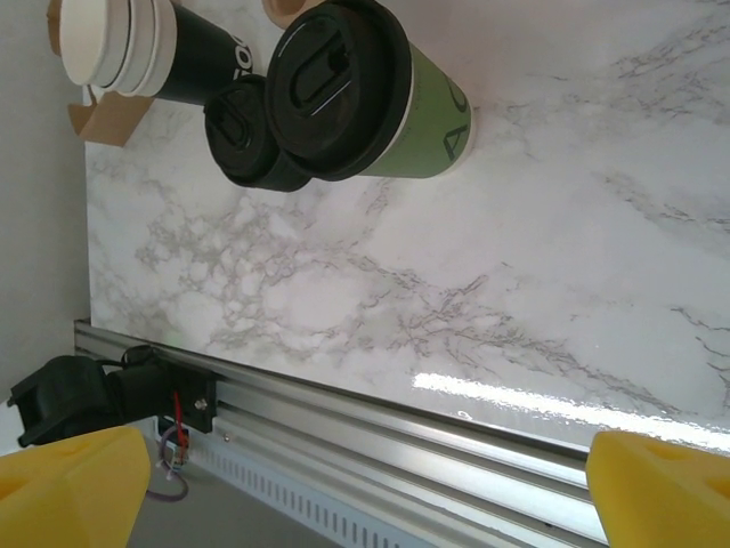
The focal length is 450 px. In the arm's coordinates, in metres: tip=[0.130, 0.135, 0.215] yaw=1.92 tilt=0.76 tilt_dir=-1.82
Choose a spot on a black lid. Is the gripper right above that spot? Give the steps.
Black lid: at (244, 148)
Spot straight below the gripper: (593, 333)
Offset right in the image ~ -0.237 m
Offset up in the image ~ 0.129 m
Image right, in the arm's axes = (cos(yaw), sin(yaw)) = (cos(1.92), sin(1.92)) = (-0.342, 0.940)
Image up, in the arm's axes = (-sin(yaw), cos(yaw)) = (-0.940, -0.342)
Move = offset right * image right + offset up * image up = -0.237 * (-0.342, 0.940) + 0.129 * (-0.940, -0.342) = (-0.040, -0.267) m
New position = tip + move = (0.130, 0.135) + (-0.040, -0.267) = (0.090, -0.132) m
Length of the move = sqrt((-0.040)**2 + (-0.267)**2) = 0.270 m
Lined up (within 0.02 m)? 0.270 >= 0.02, so no
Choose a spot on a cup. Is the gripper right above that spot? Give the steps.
Cup: at (361, 105)
Spot straight below the gripper: (593, 333)
Offset right in the image ~ -0.068 m
Offset up in the image ~ 0.108 m
Image right, in the arm's axes = (cos(yaw), sin(yaw)) = (cos(1.92), sin(1.92)) = (-0.342, 0.940)
Image up, in the arm's axes = (-sin(yaw), cos(yaw)) = (-0.940, -0.342)
Move = offset right * image right + offset up * image up = -0.068 * (-0.342, 0.940) + 0.108 * (-0.940, -0.342) = (-0.078, -0.101) m
New position = tip + move = (0.130, 0.135) + (-0.078, -0.101) = (0.052, 0.034) m
Length of the move = sqrt((-0.078)**2 + (-0.101)**2) = 0.128 m
Lined up (within 0.02 m)? 0.128 >= 0.02, so no
